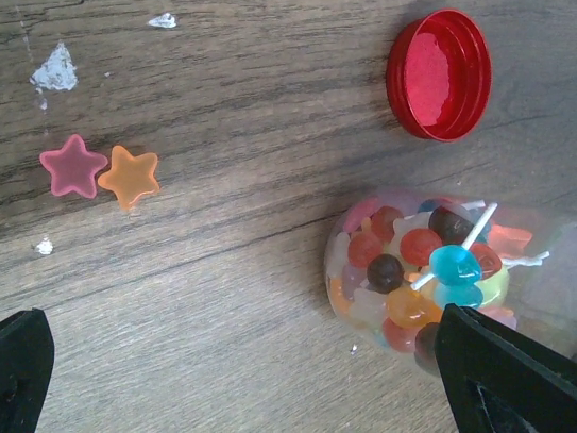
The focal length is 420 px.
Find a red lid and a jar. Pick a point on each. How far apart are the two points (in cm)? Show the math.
Red lid: at (440, 60), depth ≈ 21.9 cm
Jar: at (402, 260), depth ≈ 15.8 cm
Difference in the image plane ≈ 10.4 cm
Depth difference = 21.9 − 15.8 = 6.1 cm
Straight-line distance = √(difference in the image plane² + depth difference²) = √(10.4² + 6.1²) = 12.1 cm
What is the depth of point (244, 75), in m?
0.170
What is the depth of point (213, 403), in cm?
17.8
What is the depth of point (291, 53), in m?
0.179
